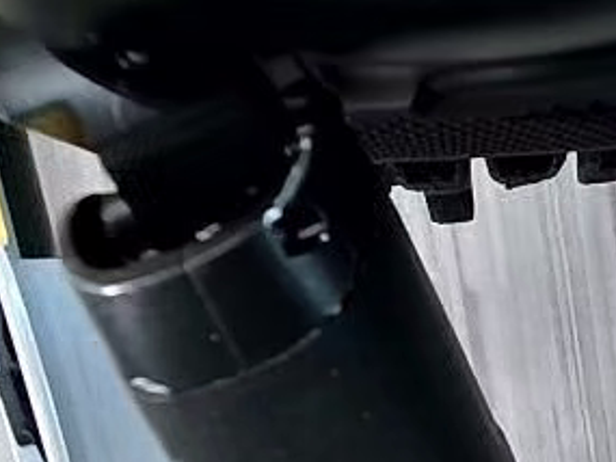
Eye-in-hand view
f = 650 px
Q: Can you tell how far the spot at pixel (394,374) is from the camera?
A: approx. 62mm
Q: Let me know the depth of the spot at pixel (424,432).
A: approx. 63mm
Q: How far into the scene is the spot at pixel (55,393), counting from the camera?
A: approx. 1008mm
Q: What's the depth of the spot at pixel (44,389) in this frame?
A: approx. 1004mm
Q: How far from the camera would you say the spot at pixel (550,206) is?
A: approx. 773mm
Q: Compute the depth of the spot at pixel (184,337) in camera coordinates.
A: approx. 59mm
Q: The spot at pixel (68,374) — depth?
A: approx. 1031mm
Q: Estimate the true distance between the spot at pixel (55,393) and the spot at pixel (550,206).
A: approx. 745mm
